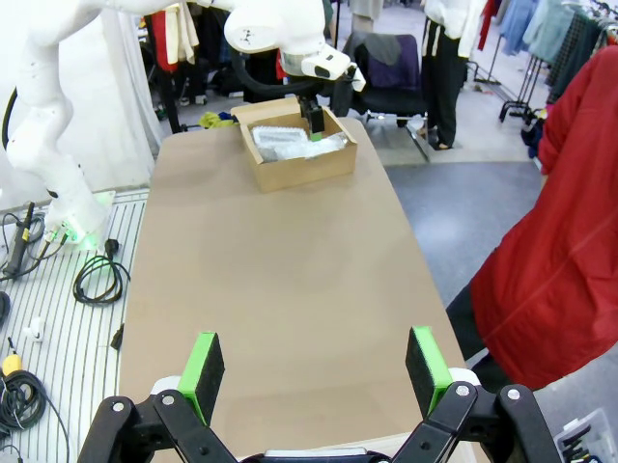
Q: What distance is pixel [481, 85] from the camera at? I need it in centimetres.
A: 344.1 cm
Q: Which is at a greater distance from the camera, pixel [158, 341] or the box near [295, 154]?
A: the box near [295, 154]
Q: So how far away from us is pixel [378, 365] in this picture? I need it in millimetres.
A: 549 mm
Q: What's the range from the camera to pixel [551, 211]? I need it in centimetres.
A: 50.4 cm
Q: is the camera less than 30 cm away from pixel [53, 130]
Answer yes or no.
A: no
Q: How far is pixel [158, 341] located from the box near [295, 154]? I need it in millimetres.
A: 495 mm
